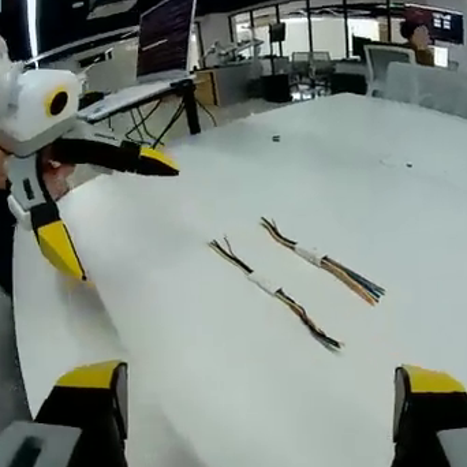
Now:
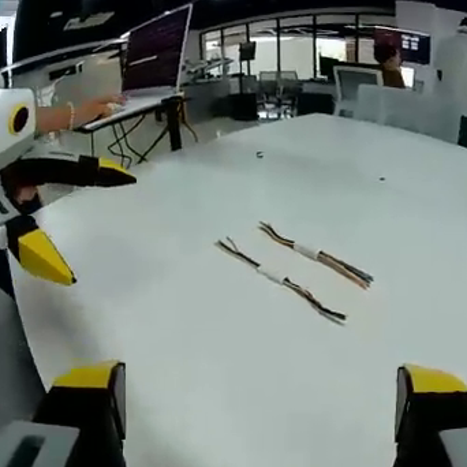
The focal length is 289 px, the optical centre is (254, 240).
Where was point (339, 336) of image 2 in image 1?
[330, 366]
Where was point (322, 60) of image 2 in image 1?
[355, 40]
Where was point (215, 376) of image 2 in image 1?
[181, 400]
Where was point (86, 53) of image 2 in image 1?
[114, 40]
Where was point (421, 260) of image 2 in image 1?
[446, 268]
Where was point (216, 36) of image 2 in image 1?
[245, 18]
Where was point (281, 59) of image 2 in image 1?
[314, 40]
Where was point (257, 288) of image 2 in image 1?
[249, 297]
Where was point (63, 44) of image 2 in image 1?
[89, 33]
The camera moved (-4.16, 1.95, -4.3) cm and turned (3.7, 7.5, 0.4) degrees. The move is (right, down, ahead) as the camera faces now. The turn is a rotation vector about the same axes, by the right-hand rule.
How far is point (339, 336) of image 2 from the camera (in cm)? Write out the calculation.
Match in image 1: (330, 366)
Lens distortion: too large to triangulate
Estimated depth ≈ 22.8 cm
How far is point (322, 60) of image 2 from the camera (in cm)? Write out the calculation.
Match in image 1: (355, 40)
Lens distortion: too large to triangulate
Estimated depth ≈ 449.7 cm
